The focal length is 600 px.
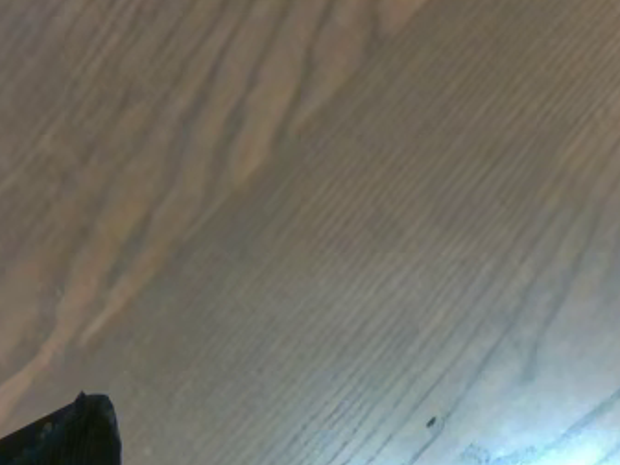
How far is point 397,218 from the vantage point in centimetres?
30.7

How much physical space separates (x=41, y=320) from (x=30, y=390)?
3.7cm

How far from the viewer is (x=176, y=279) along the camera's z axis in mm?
324

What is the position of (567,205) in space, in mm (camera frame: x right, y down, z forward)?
(134, -14, 295)

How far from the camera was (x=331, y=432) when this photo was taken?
319mm

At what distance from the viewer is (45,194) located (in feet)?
1.079

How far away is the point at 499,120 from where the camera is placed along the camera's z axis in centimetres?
29.7

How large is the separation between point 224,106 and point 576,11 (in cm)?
18.7

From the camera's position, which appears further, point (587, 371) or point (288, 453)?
point (288, 453)

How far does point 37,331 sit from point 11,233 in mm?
52

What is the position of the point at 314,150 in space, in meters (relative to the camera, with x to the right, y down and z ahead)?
(0.004, -0.042, 0.310)

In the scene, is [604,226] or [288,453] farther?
[288,453]

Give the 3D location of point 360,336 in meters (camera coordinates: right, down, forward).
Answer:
(0.028, 0.054, 0.314)

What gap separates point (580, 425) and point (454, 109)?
0.181 metres

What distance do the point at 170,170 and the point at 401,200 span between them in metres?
0.118

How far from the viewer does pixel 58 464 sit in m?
0.087

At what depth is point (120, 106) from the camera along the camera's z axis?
321 millimetres

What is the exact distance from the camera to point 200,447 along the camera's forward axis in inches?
12.90

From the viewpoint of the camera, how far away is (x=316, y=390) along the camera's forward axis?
1.044ft

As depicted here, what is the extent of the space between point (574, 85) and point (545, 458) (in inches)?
7.83

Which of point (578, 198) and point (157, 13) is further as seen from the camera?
point (157, 13)
